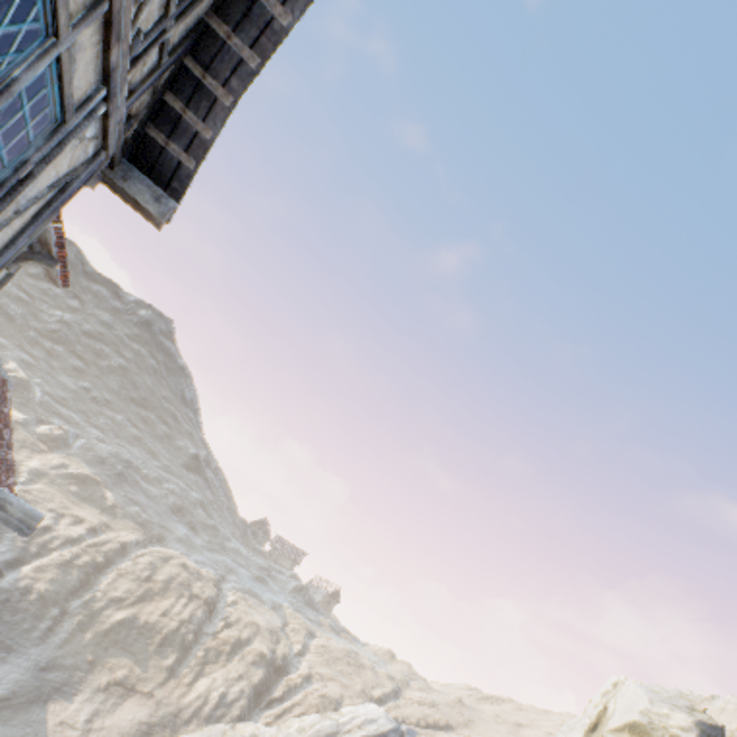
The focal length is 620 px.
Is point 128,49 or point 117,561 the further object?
point 117,561

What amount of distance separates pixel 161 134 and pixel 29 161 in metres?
1.94

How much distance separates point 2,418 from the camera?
58.2ft

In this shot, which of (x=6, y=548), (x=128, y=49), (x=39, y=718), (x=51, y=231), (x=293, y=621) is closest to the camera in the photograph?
(x=128, y=49)

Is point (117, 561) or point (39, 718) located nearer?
point (39, 718)

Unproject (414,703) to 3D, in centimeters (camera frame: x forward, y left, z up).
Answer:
(5677, -462, -3349)

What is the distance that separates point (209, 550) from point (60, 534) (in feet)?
86.0

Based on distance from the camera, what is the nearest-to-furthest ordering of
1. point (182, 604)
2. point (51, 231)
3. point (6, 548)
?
point (51, 231), point (6, 548), point (182, 604)

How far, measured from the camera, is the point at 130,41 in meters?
4.82

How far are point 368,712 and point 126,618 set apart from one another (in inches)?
758

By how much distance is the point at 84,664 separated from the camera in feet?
123

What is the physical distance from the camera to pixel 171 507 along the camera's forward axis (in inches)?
2964

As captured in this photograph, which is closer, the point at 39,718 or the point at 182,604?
the point at 39,718

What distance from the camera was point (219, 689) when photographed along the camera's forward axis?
137 ft

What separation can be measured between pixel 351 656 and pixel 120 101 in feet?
212

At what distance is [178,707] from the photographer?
127ft

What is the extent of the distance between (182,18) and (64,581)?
1838 inches

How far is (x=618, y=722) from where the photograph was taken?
1112 inches

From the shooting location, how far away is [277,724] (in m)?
41.0

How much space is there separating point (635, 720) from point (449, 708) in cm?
3760

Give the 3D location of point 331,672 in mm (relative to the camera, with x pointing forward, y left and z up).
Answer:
(54025, 3444, -28683)

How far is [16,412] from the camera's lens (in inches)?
2539

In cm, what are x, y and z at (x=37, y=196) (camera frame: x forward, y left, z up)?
(514, 257, 127)
